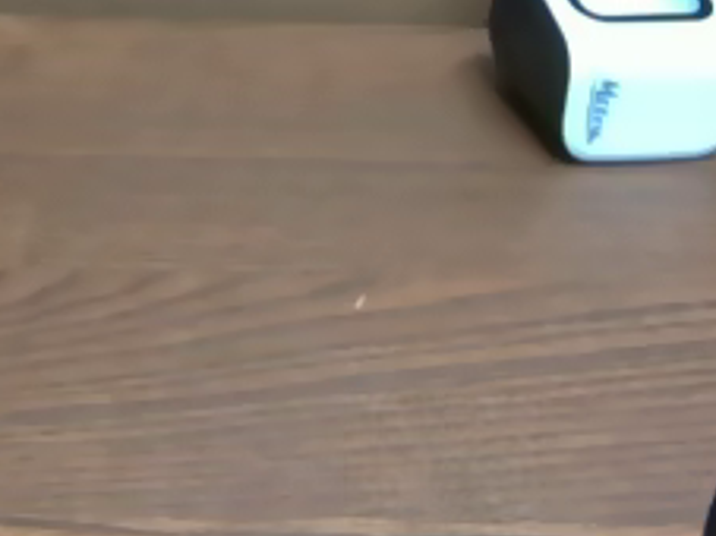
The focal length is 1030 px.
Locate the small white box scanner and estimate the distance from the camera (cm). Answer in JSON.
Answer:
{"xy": [616, 36], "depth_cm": 49.5}

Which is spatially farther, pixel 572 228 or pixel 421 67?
pixel 421 67

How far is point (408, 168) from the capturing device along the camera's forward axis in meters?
0.492

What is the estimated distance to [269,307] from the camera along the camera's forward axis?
394 millimetres

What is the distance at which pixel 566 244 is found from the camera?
46.0cm

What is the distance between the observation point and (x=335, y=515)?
32.0cm

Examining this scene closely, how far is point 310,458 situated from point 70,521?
3.10 inches

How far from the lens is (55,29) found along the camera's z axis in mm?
570

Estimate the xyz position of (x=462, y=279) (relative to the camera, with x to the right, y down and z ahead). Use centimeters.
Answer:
(3.9, 0.4, 42.8)

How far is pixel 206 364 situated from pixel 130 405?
0.034m

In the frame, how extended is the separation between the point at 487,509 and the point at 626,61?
24.6 centimetres

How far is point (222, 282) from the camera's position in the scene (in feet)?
1.318

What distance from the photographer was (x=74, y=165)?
1.492ft

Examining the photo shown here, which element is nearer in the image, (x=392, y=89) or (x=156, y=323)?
(x=156, y=323)

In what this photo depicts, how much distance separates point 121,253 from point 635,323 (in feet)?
0.654

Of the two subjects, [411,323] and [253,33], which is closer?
[411,323]

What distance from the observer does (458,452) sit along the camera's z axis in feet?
1.146

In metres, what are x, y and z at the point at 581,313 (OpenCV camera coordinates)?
(0.082, 0.016, 0.420)
